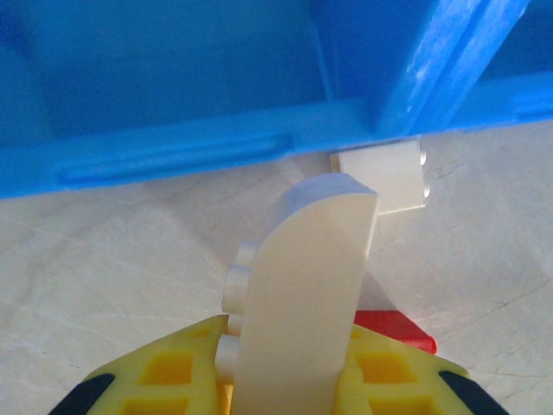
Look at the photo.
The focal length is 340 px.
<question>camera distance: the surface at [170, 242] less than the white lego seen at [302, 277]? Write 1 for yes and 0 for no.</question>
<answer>0</answer>
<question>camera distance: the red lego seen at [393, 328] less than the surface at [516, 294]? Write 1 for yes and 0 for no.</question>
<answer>1</answer>
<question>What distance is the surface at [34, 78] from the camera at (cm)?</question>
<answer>I'd estimate 15 cm.</answer>
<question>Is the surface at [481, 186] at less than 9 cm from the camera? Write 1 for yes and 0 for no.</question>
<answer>0</answer>
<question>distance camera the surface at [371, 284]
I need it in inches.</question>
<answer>It's about 7 in away.</answer>
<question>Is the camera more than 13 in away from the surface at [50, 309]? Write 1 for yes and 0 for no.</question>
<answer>0</answer>
